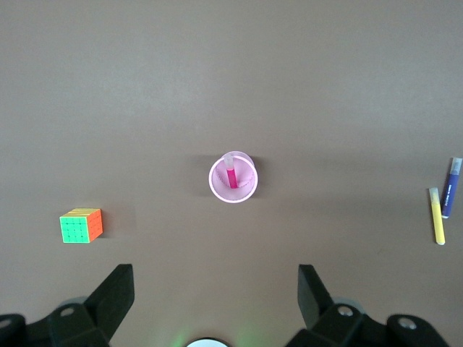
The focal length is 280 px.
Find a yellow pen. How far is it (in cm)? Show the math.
Pixel: (432, 191)
Endpoints: (433, 187), (441, 244)
Span in pixels = √((441 − 433)² + (244 − 187)²) = 58 px
Physical span ≈ 12.9 cm
Depth = focal length × physical span / span in pixels = 280 × 12.9 / 58 = 62.3 cm
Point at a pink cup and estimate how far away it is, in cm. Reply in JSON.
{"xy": [247, 191], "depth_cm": 54.1}
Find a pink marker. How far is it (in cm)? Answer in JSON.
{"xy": [228, 159], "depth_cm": 49.4}
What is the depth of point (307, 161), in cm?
59.9
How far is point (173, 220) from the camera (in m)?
0.644
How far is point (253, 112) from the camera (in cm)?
58.6
